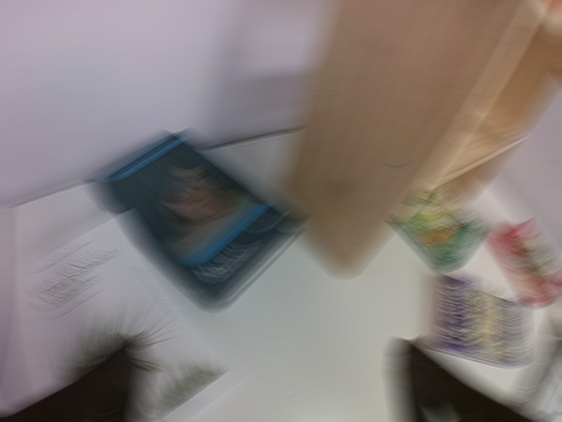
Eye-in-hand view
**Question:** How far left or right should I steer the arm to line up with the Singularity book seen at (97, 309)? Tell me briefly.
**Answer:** Probably 20.7 cm left.

